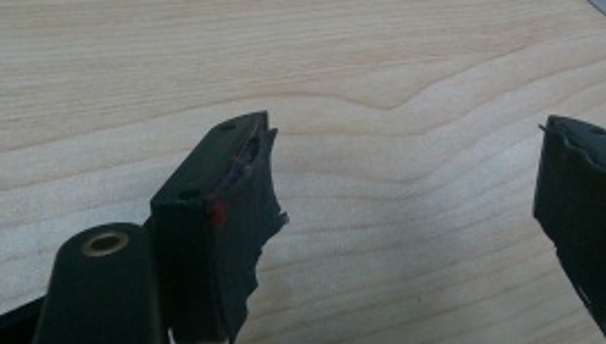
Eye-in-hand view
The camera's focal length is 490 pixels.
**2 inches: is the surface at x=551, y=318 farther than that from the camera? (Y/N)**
Y.

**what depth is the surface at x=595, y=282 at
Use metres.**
0.076

